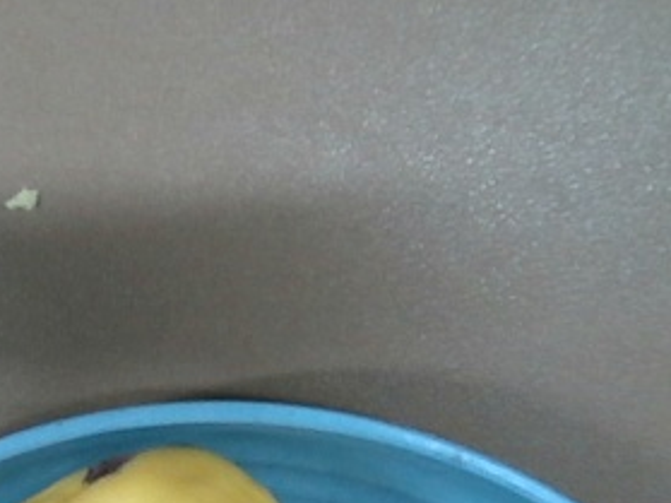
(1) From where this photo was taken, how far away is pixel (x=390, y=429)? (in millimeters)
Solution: Approximately 146 millimetres.
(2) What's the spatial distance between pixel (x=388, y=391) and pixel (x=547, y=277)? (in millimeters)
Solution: Approximately 33 millimetres.
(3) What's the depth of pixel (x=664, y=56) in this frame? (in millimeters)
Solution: Approximately 162 millimetres.
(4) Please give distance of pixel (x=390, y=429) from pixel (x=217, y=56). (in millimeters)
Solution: Approximately 68 millimetres.
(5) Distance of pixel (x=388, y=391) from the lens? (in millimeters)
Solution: Approximately 162 millimetres.
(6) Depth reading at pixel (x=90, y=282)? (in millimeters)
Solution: Approximately 158 millimetres.
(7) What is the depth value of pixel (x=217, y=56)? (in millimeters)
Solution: Approximately 158 millimetres.
